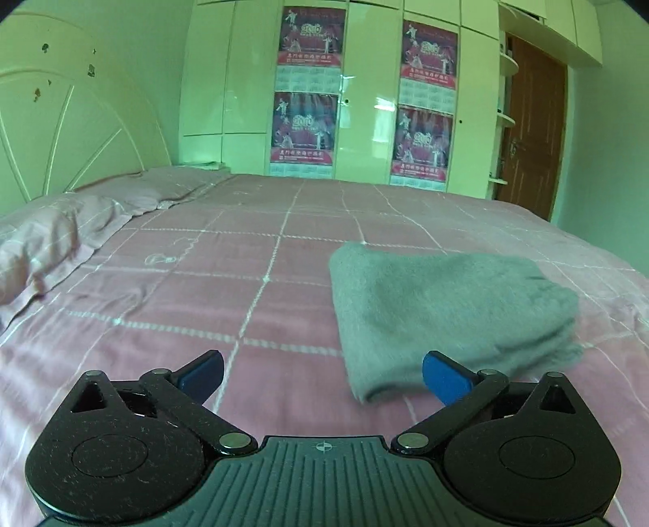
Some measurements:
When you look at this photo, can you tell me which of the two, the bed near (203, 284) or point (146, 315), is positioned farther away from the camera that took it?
The bed near (203, 284)
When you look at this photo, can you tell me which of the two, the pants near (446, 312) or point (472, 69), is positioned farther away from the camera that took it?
Point (472, 69)
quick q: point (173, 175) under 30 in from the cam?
No
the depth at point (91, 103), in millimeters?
700 mm
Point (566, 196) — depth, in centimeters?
222.1 cm
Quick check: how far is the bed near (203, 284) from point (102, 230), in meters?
0.331 m
